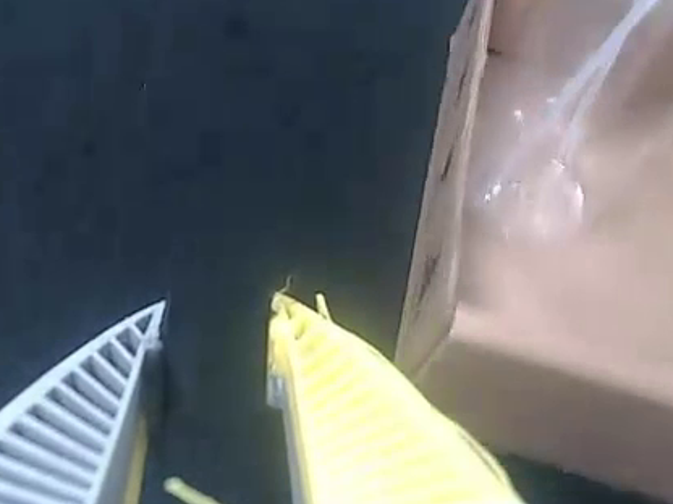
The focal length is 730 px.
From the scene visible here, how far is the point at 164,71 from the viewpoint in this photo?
0.789 feet

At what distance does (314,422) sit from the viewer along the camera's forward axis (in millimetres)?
102

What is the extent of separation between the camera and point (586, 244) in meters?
0.240

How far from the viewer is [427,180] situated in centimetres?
23.4

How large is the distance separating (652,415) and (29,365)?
142 mm

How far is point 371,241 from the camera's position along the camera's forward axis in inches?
8.73

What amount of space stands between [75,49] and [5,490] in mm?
189

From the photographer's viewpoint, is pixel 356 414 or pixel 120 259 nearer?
pixel 356 414

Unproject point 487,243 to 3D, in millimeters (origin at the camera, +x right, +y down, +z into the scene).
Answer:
(46, -3, 233)

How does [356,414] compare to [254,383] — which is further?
[254,383]

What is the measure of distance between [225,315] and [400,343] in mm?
48

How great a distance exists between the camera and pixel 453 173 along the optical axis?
193 mm

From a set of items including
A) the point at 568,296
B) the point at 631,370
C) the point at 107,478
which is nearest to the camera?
the point at 107,478

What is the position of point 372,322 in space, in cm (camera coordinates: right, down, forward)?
(1.0, 1.9, 20.9)

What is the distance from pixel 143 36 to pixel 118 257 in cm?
9.0

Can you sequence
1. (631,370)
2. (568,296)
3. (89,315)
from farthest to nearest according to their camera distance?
(568,296)
(89,315)
(631,370)

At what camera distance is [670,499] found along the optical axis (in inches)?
7.72

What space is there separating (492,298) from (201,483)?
0.324 ft

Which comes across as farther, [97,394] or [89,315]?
[89,315]

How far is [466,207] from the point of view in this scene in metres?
0.238

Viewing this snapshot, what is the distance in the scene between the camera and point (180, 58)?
0.246 meters

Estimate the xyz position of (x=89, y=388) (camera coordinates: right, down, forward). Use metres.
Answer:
(-0.034, 0.019, 0.101)

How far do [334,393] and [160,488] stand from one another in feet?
0.287
